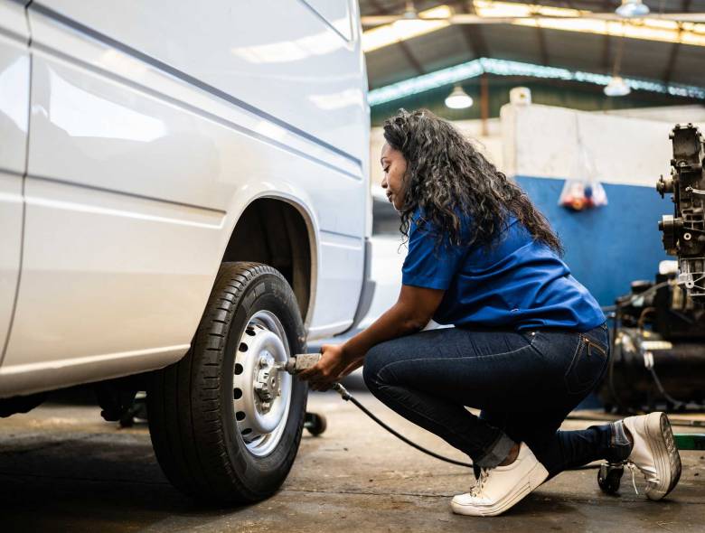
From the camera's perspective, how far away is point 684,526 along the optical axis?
2137 mm

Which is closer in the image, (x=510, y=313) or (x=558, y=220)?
(x=510, y=313)

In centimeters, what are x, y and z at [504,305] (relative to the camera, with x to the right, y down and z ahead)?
(43, 11, 221)

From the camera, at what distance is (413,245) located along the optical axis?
2.19 m

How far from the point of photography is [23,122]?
1.46 metres

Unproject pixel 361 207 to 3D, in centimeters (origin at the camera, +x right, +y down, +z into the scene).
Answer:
(4, -24, 321)

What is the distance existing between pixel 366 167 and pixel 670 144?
3.95m

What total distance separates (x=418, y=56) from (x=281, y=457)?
54.3 feet

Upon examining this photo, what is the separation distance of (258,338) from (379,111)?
18701mm

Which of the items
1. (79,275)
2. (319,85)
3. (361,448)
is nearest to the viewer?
(79,275)

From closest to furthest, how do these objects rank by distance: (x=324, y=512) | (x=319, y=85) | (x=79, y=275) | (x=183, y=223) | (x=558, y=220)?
(x=79, y=275) < (x=183, y=223) < (x=324, y=512) < (x=319, y=85) < (x=558, y=220)

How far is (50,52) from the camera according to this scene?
1520 millimetres

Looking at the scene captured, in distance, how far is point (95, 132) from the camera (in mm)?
1632

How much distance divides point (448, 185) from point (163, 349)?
900 millimetres

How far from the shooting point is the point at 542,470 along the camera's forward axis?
7.50 feet

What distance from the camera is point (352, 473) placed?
2889mm

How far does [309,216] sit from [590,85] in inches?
714

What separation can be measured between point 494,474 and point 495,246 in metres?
0.66

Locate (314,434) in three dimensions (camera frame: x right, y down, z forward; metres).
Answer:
(-0.18, 0.81, 3.78)

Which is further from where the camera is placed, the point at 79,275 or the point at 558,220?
the point at 558,220

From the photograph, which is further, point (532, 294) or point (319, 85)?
point (319, 85)

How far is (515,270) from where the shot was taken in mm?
2213

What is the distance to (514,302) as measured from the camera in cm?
220
